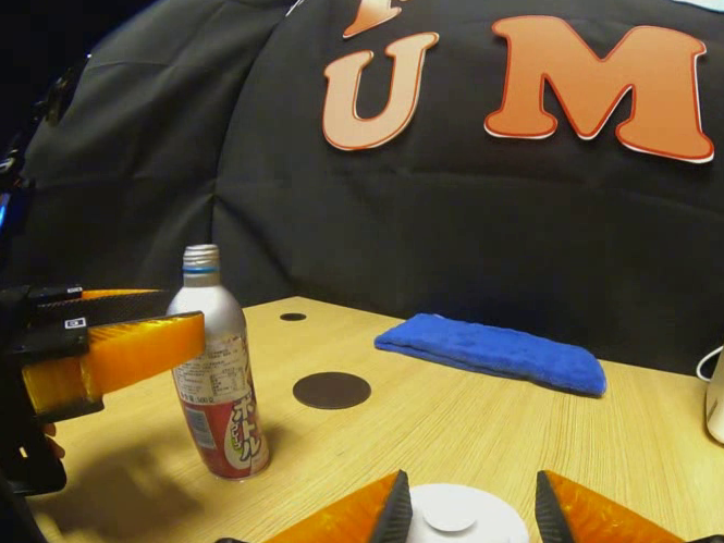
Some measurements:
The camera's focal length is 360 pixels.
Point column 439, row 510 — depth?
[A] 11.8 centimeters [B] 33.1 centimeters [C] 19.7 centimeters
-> [A]
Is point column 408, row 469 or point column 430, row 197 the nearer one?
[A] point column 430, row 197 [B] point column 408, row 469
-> [B]
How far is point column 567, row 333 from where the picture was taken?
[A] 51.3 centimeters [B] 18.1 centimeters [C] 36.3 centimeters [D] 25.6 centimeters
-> [A]
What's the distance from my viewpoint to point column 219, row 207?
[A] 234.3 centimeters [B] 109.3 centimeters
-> [B]
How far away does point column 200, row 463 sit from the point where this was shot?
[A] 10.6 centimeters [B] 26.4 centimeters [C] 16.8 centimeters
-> [B]
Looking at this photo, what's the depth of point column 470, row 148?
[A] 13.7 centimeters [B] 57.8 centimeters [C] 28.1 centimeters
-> [B]
